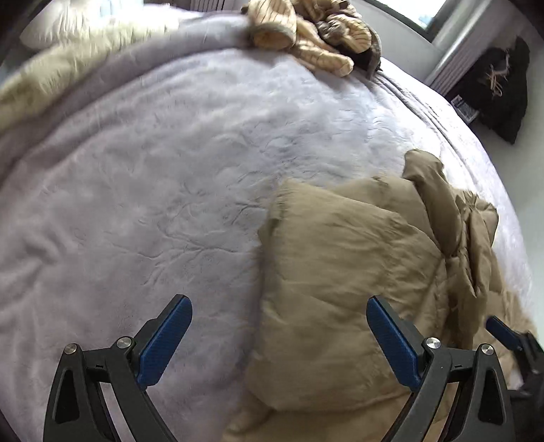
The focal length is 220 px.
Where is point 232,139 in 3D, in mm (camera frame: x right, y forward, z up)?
(-47, 249, 98)

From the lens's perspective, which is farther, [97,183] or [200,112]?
[200,112]

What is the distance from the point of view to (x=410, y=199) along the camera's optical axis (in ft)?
0.659

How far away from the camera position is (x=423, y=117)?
1.608ft

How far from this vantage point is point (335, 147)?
28.2 cm

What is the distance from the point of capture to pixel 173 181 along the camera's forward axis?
0.206 m

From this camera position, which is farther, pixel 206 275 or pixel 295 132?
pixel 295 132

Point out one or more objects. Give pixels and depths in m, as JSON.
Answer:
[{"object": "bed", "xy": [141, 190], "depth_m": 0.193}]

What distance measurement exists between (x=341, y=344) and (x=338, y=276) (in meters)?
0.051

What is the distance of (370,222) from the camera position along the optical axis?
0.581 ft

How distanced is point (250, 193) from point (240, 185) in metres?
0.015

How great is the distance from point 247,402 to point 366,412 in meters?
0.095

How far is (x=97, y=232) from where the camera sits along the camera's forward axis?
161mm

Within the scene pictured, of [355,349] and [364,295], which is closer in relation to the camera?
[355,349]

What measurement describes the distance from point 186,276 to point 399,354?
157mm

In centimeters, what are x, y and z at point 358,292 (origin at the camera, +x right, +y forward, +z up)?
(6.6, 15.2, -5.4)

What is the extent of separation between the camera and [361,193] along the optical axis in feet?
0.661

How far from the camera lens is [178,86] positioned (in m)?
0.285
